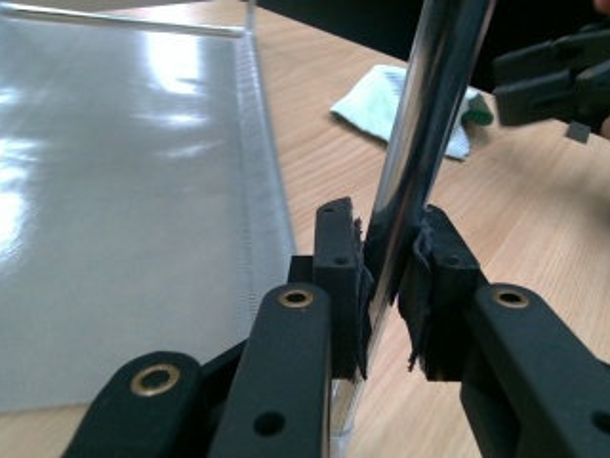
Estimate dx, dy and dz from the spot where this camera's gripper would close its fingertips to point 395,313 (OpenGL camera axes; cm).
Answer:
(2.5, -3.4, -8.3)

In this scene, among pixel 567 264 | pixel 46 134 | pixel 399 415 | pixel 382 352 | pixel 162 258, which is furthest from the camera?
pixel 46 134

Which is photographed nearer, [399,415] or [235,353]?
[235,353]

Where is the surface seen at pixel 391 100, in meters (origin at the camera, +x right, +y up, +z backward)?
(0.076, 0.113, -0.357)

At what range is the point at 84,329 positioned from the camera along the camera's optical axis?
0.174 m

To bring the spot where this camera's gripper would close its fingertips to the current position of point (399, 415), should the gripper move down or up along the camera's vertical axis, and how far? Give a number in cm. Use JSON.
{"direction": "down", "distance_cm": 6.5}

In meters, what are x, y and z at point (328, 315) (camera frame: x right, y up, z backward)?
(0.004, -0.015, -0.070)

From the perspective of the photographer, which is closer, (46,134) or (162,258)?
(162,258)

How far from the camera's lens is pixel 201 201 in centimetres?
24.5

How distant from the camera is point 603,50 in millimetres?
240

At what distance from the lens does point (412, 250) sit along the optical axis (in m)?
0.091

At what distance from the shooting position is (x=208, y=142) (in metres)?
0.297

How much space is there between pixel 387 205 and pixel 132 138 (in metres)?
0.248

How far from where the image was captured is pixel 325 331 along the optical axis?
66 millimetres

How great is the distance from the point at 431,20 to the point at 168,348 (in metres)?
0.152

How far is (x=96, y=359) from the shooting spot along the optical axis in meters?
0.164

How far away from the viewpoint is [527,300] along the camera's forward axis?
2.75 inches

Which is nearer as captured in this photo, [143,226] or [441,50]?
[441,50]

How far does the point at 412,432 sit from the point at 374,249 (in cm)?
9.6

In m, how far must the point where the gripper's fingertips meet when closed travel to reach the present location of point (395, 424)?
0.081

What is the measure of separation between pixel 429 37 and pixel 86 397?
0.160 meters

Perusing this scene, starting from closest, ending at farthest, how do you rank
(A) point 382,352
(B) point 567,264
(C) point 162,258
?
(A) point 382,352, (C) point 162,258, (B) point 567,264

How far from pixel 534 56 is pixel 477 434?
0.296 meters

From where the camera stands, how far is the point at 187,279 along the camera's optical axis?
0.651 feet

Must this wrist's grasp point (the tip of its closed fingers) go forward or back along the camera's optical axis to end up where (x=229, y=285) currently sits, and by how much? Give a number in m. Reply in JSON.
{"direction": "forward", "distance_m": 0.087}

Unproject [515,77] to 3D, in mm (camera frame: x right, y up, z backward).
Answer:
(155, 112, -292)

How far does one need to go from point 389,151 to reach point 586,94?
201 millimetres
